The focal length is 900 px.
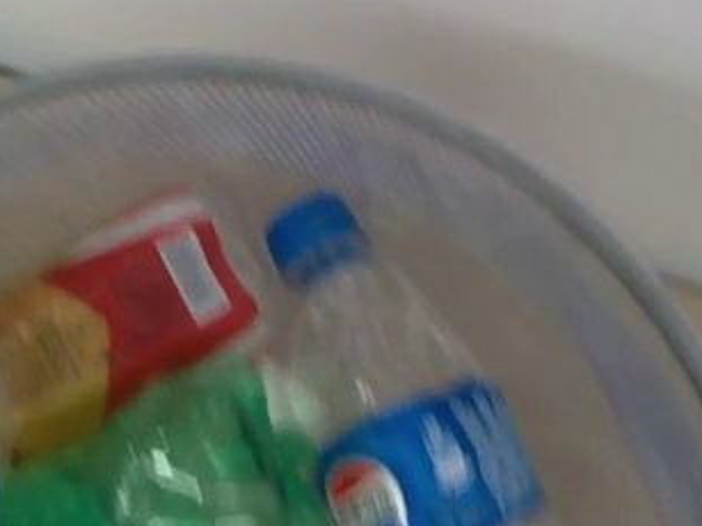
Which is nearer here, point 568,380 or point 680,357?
point 680,357

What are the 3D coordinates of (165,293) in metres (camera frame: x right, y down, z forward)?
(-0.053, 0.009, 0.259)

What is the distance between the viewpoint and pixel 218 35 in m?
0.549

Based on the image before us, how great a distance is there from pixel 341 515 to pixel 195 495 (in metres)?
0.046

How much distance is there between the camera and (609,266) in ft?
0.823

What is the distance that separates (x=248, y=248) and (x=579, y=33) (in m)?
0.275

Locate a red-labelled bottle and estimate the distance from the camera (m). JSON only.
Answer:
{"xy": [131, 293], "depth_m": 0.257}

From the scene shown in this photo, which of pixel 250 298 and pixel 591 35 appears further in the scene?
pixel 591 35

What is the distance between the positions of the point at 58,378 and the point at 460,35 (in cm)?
32.9

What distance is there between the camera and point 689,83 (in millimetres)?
483

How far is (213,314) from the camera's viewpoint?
263mm

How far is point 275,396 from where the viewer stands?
24.3 cm

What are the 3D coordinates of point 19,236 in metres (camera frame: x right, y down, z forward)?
(-0.103, -0.008, 0.277)

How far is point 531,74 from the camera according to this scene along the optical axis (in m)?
0.506

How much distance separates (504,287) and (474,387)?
0.032m

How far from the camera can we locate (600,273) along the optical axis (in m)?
0.252

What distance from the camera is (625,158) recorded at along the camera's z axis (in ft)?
1.770

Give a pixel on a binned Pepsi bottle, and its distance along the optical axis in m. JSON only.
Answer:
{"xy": [405, 440], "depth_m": 0.249}

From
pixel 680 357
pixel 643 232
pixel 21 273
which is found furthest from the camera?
pixel 643 232
